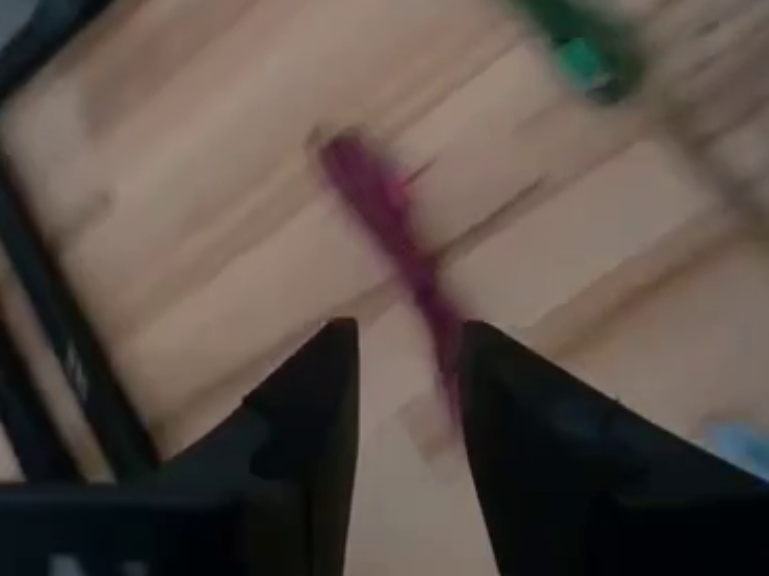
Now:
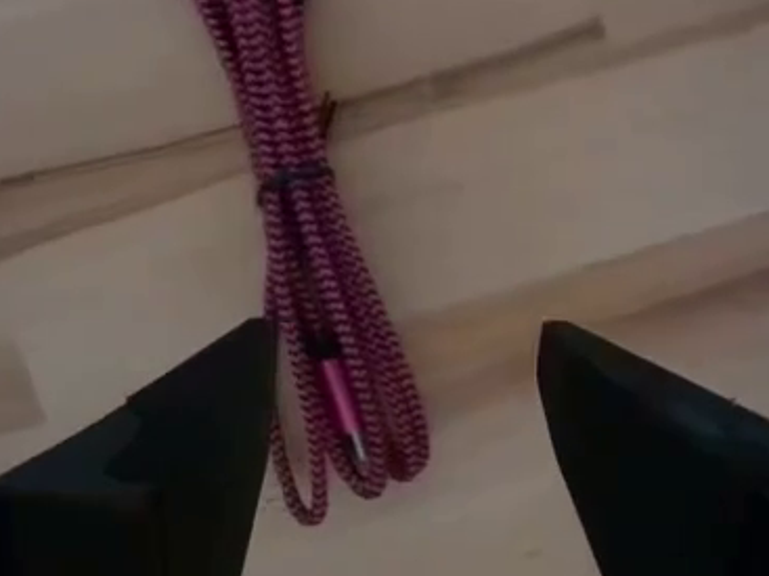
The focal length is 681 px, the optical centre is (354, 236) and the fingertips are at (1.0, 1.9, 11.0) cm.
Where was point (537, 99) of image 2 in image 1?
[528, 221]
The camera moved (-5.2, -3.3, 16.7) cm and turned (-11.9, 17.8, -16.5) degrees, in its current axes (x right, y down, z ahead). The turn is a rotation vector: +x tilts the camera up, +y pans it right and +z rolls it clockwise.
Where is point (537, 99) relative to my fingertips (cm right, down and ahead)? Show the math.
Match in image 1: (528, 221)
Lens distortion: small
Corrected for the turn = (528, 221) rotated by (11.9, -17.8, 16.5) degrees = (334, 100)
Disparity in x = 334 − 537 = -203 px
Pixels from centre = 334 − 354 = -20 px
Depth = (focal length × move right − pixels from centre × move ahead) ÷ disparity = (681 × (-5.2) − (-20) × 16.7) ÷ (-203) = (-3541.2 − (-334)) ÷ (-203) = -3207.2 ÷ (-203) = 15.8 cm
Right of the camera = (x − centre x) × depth ÷ focal length = (537 − 354) × 15.8 ÷ 681 = 4.2 cm
Down from the camera = (y − centre y) × depth ÷ focal length = (99 − 236) × 15.8 ÷ 681 = -3.2 cm
From the fingertips = (right, down, depth) − fingertips = (4.2, -3.2, 15.8) − (1.0, 1.9, 11.0) = (3.2, -5.1, 4.8) cm
Would closing now pinch that exact spot? no
